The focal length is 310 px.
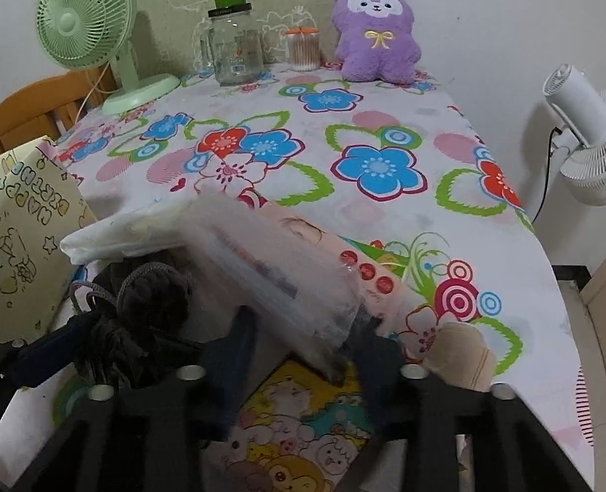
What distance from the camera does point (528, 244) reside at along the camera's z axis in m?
0.177

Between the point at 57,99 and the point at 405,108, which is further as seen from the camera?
the point at 57,99

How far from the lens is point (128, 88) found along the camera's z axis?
47.0 cm

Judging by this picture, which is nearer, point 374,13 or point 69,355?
point 69,355

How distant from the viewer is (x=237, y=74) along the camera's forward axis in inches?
16.99

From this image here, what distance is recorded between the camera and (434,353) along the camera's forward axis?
0.126 m

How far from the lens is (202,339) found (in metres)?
0.152

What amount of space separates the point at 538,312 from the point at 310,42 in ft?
1.643

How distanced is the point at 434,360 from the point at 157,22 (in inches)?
29.11

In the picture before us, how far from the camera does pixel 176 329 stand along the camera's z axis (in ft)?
0.493

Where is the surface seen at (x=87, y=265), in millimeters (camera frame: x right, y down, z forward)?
(-167, 16, 194)

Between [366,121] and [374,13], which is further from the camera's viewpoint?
[374,13]

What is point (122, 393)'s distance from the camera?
6.6 cm

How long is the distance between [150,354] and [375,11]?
0.513m

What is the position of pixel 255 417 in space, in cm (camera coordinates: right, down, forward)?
(-1.8, 6.5, 10.2)

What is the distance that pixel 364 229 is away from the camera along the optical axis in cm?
19.8

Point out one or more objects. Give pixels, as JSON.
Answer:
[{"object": "clear packet", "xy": [274, 275]}]

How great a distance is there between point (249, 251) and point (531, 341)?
6.27 inches
